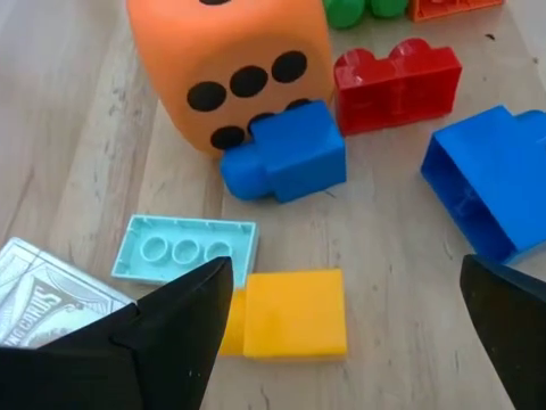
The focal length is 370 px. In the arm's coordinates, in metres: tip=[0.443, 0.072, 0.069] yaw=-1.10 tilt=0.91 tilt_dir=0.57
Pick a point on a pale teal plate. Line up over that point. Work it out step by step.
Pale teal plate: pixel (184, 249)
Where the gripper would land: (349, 301)
Gap right in the picture ≈ -0.076 m
Gap up in the picture ≈ 0.031 m
Picture right, in the arm's axes = (cos(yaw), sin(yaw)) = (cos(-1.10), sin(-1.10)) = (0.454, -0.891)
Picture up, in the arm's axes = (-sin(yaw), cos(yaw)) = (0.891, 0.454)
Move = gap right * picture right + gap up * picture up = -0.076 * (0.454, -0.891) + 0.031 * (0.891, 0.454) = (-0.007, 0.082) m
Target = tip + move = (0.443, 0.072) + (-0.007, 0.082) = (0.436, 0.154) m
Distance to move = sqrt((-0.007)^2 + 0.082^2) = 0.082 m
Lined up already (within 0.02 m)? 0.082 >= 0.02, so no
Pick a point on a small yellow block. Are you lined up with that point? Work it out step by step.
Small yellow block: pixel (290, 316)
Where the gripper would land: (349, 301)
Gap right in the picture ≈ -0.023 m
Gap up in the picture ≈ -0.005 m
Picture right, in the arm's axes = (cos(yaw), sin(yaw)) = (cos(-1.10), sin(-1.10)) = (0.454, -0.891)
Picture up, in the arm's axes = (-sin(yaw), cos(yaw)) = (0.891, 0.454)
Move = gap right * picture right + gap up * picture up = -0.023 * (0.454, -0.891) + (-0.005) * (0.891, 0.454) = (-0.015, 0.018) m
Target = tip + move = (0.443, 0.072) + (-0.015, 0.018) = (0.428, 0.090) m
Distance to move = sqrt((-0.015)^2 + 0.018^2) = 0.023 m
Lined up (within 0.02 m)? 0.023 >= 0.02, so no
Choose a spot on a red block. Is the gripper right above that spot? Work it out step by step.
Red block: pixel (396, 79)
Where the gripper would land: (349, 301)
Gap right in the picture ≈ 0.029 m
Gap up in the picture ≈ 0.108 m
Picture right, in the arm's axes = (cos(yaw), sin(yaw)) = (cos(-1.10), sin(-1.10)) = (0.454, -0.891)
Picture up, in the arm's axes = (-sin(yaw), cos(yaw)) = (0.891, 0.454)
Move = gap right * picture right + gap up * picture up = 0.029 * (0.454, -0.891) + 0.108 * (0.891, 0.454) = (0.109, 0.023) m
Target = tip + move = (0.443, 0.072) + (0.109, 0.023) = (0.552, 0.095) m
Distance to move = sqrt(0.109^2 + 0.023^2) = 0.111 m
Lined up (within 0.02 m)? 0.111 >= 0.02, so no
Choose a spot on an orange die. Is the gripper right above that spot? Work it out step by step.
Orange die: pixel (229, 63)
Where the gripper would land: (349, 301)
Gap right in the picture ≈ -0.043 m
Gap up in the picture ≈ 0.085 m
Picture right, in the arm's axes = (cos(yaw), sin(yaw)) = (cos(-1.10), sin(-1.10)) = (0.454, -0.891)
Picture up, in the arm's axes = (-sin(yaw), cos(yaw)) = (0.891, 0.454)
Move = gap right * picture right + gap up * picture up = -0.043 * (0.454, -0.891) + 0.085 * (0.891, 0.454) = (0.056, 0.077) m
Target = tip + move = (0.443, 0.072) + (0.056, 0.077) = (0.499, 0.149) m
Distance to move = sqrt(0.056^2 + 0.077^2) = 0.095 m
Lined up (within 0.02 m)? 0.095 >= 0.02, so no
